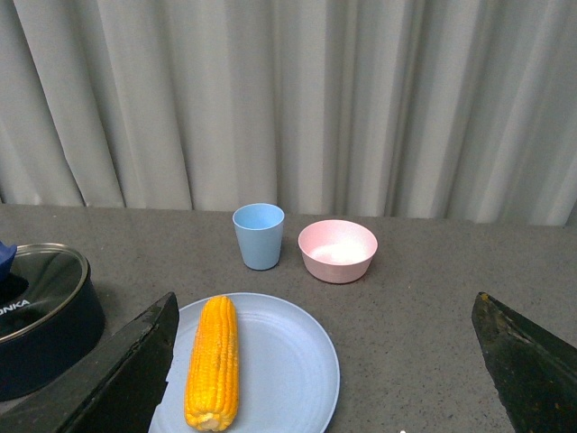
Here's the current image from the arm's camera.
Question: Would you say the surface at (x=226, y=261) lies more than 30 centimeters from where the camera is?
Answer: yes

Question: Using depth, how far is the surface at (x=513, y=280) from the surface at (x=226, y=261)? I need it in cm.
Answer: around 44.4 centimeters

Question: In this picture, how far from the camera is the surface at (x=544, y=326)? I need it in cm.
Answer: around 46.0 centimeters

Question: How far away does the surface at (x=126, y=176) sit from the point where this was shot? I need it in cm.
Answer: around 72.3 centimeters

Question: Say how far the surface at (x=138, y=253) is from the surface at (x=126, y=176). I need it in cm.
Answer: around 19.5 centimeters

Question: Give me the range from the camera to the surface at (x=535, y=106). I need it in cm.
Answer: around 59.5 centimeters

